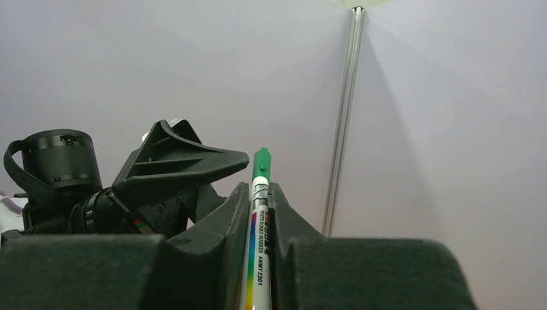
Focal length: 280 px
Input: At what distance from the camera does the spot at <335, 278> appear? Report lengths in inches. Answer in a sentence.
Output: Looking through the camera, the spot at <335, 278> is about 1.2 in away.
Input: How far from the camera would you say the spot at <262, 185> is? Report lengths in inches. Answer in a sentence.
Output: The camera sees the spot at <262, 185> at a depth of 5.3 in.
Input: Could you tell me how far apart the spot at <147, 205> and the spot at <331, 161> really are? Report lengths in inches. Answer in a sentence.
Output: The actual distance between the spot at <147, 205> and the spot at <331, 161> is close to 32.2 in.
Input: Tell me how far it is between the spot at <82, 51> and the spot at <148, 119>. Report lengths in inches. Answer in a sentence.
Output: Going straight from the spot at <82, 51> to the spot at <148, 119> covers 7.4 in.
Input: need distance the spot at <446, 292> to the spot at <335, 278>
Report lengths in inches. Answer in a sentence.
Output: The segment joining the spot at <446, 292> and the spot at <335, 278> has a length of 0.5 in.
